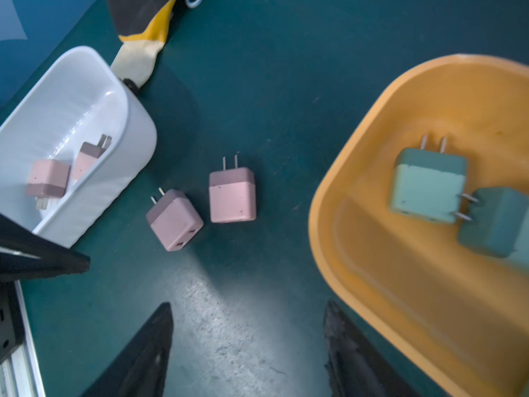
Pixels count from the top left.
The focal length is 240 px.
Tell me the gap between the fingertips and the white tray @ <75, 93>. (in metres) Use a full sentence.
The gap between the jaw tips and the white tray @ <75, 93> is about 0.346 metres.
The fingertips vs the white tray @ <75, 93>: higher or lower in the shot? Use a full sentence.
In the shot, the fingertips appear lower than the white tray @ <75, 93>.
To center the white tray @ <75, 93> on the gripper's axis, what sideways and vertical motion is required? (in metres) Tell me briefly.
It's 0.222 metres to the left and 0.049 metres up.
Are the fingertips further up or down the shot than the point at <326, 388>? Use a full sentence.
The fingertips are further up in the shot.
